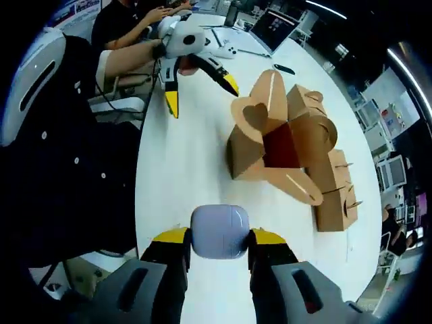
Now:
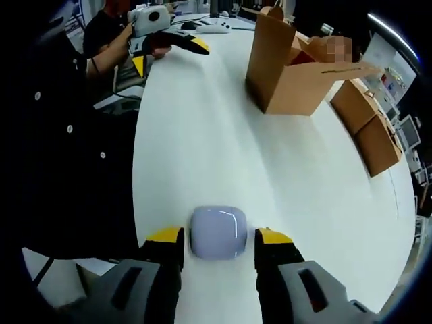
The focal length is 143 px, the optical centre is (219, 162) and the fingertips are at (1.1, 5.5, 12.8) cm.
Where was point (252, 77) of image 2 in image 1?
[233, 143]
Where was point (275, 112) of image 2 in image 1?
[242, 179]
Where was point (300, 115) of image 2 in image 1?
[264, 181]
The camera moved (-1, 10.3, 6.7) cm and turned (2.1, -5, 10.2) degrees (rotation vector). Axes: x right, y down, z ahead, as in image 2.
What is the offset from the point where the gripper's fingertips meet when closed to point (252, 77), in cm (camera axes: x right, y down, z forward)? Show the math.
Match in image 1: (233, 143)
Lens distortion: too large to triangulate
Depth by eye ≈ 19.4 cm
Right of the camera ≈ 5.3 cm
Down from the camera ≈ -13.4 cm
Offset = (right, down, depth) - fingertips = (5.3, -13.4, 19.4) - (1.1, 5.5, 12.8) = (4.2, -18.9, 6.6) cm
Is that point where the fingertips would close? no
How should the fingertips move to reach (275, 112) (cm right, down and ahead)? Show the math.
Match in image 1: (242, 179)
Lens distortion: too large to triangulate
Depth by eye ≈ 18.5 cm
Right of the camera ≈ 8.0 cm
Down from the camera ≈ -7.2 cm
Offset = (right, down, depth) - fingertips = (8.0, -7.2, 18.5) - (1.1, 5.5, 12.8) = (6.9, -12.7, 5.7) cm
Is that point where the fingertips would close? no
